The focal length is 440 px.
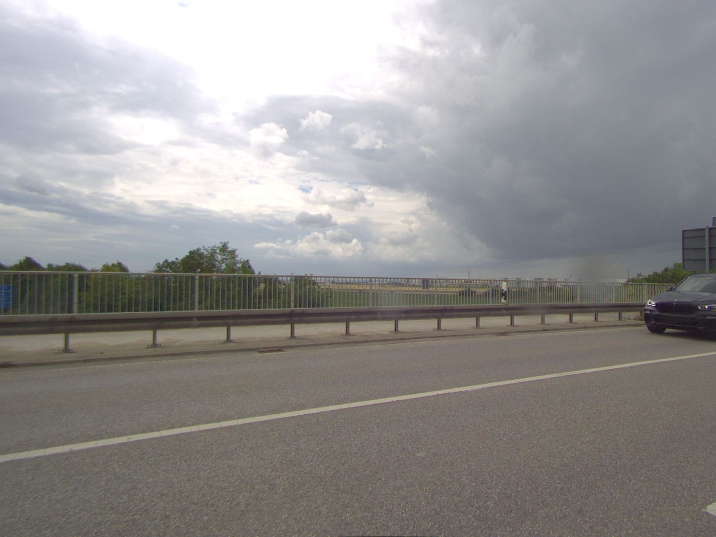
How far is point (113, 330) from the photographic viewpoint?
9857 mm

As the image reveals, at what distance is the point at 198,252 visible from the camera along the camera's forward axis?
120ft

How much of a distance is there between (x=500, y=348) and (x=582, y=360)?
5.09 feet

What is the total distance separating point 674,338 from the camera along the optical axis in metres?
10.6

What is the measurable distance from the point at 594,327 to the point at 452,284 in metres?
4.65

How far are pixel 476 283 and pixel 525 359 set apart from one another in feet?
27.3

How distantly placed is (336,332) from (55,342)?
205 inches

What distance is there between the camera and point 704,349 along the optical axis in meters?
8.86

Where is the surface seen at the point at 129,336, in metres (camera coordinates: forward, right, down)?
(9.00, -4.47, 1.29)

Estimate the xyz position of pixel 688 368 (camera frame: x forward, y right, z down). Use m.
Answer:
(6.96, 5.51, 1.60)

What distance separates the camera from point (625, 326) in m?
12.4

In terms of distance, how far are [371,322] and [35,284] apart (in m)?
7.63

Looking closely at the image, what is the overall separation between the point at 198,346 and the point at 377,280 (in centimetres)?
671

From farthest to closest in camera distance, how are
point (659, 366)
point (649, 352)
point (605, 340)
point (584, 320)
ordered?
point (584, 320) > point (605, 340) > point (649, 352) > point (659, 366)

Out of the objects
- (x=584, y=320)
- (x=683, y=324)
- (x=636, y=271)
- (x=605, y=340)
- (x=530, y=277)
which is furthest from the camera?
(x=636, y=271)

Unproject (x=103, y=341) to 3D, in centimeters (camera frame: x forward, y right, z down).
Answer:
(843, -464, 129)

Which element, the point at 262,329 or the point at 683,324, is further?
the point at 683,324

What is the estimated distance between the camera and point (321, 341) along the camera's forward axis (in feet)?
29.8

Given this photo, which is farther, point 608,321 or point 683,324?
point 608,321

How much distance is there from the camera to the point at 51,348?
25.0ft

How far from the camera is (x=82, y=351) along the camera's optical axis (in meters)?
7.41

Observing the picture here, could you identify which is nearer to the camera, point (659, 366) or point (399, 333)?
point (659, 366)

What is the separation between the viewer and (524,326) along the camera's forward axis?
12.0 m
